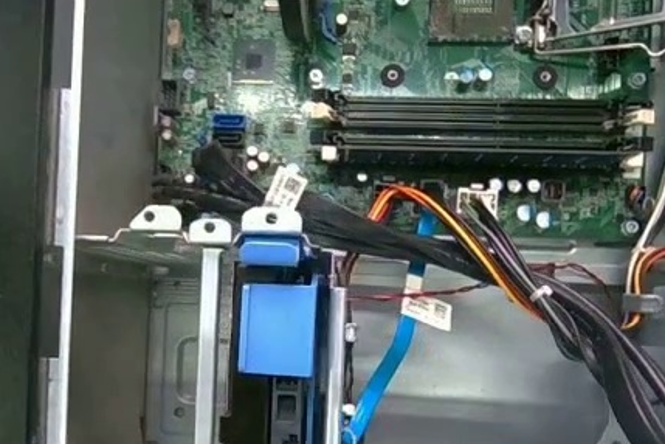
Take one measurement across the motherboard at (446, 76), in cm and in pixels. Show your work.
Actual size ≈ 24.4 cm
Edge pixels: (163, 63), (649, 87)
Size in the image = sqrt((649 - 163)^2 + (87 - 63)^2) = 487 px
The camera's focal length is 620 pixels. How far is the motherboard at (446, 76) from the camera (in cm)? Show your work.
Depth = focal length * actual size / size in the image = 620 * 24.4 / 487 = 31.1 cm
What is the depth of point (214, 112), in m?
0.321
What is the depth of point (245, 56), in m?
0.320
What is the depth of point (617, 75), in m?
0.300
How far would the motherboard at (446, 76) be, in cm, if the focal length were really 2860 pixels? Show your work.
Depth = focal length * actual size / size in the image = 2860 * 24.4 / 487 = 143.3 cm
